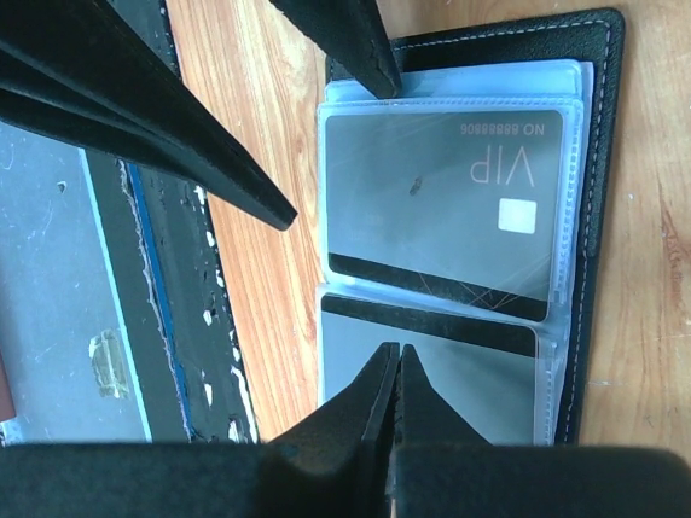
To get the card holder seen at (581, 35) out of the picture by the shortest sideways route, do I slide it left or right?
right
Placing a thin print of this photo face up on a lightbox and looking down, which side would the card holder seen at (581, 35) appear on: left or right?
right
